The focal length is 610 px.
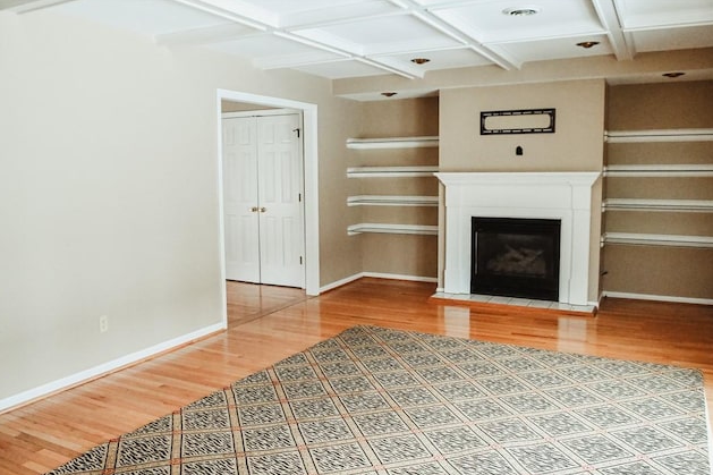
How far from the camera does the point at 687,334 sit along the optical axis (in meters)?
4.99

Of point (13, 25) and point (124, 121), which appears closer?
point (13, 25)

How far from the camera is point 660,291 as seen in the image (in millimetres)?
6208

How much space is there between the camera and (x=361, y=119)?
7461 millimetres

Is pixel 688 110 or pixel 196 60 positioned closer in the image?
pixel 196 60

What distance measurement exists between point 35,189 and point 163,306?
53.1 inches

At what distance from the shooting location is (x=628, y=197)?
20.4ft

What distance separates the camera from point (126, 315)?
169 inches

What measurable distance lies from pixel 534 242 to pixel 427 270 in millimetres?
1669

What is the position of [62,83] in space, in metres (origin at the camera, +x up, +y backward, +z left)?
(0.96, -3.79, 1.83)

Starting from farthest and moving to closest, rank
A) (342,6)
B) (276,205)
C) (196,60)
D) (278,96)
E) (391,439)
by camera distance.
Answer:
(276,205), (278,96), (196,60), (342,6), (391,439)

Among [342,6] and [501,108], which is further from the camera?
[501,108]

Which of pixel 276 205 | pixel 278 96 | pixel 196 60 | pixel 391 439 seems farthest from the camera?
pixel 276 205

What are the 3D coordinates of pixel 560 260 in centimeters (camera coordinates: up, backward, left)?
(-22, -591, -198)

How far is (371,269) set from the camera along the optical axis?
7664 millimetres

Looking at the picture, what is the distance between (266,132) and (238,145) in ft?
1.49

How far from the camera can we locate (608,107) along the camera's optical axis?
6.11 meters

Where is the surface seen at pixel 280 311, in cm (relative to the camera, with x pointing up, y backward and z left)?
(-72, -592, 74)

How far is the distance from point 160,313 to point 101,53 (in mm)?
1887

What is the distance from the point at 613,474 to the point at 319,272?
4.23 metres

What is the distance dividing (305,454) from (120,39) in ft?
9.91

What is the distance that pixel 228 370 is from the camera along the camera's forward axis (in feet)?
13.9

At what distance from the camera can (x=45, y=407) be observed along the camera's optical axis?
358cm
